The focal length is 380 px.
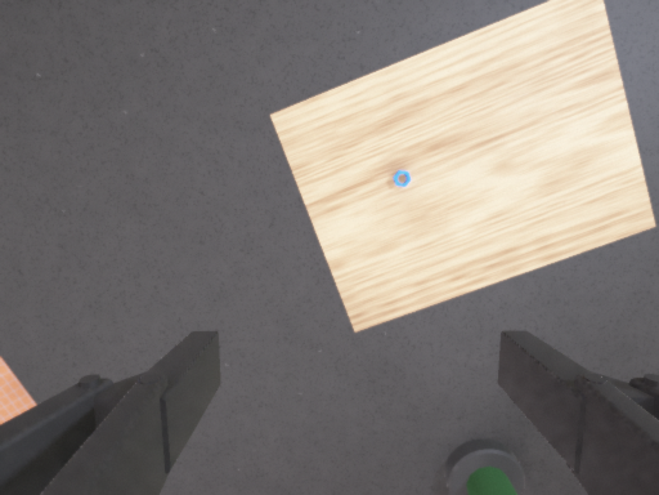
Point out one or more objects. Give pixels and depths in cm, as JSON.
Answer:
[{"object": "nut", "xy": [407, 181], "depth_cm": 39.8}]

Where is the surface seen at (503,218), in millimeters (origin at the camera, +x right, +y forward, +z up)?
(187, 411, 31)

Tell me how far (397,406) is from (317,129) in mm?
329

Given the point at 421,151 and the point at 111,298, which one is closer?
the point at 421,151

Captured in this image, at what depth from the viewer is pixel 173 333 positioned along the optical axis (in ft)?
1.45

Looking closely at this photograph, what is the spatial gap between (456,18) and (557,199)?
212 millimetres

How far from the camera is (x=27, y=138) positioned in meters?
0.41

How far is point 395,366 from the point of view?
44.5cm

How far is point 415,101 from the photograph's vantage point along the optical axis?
0.39 meters

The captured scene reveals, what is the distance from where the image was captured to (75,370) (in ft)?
1.49

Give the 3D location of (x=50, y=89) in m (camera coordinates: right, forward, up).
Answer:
(-0.287, 0.396, 0.163)

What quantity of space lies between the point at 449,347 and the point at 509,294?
0.291ft

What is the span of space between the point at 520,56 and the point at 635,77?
0.388ft

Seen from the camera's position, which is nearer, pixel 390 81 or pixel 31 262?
pixel 390 81

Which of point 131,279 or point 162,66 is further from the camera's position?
point 131,279

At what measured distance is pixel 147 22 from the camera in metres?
0.38

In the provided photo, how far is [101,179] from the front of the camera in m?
0.41

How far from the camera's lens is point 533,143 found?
0.40m
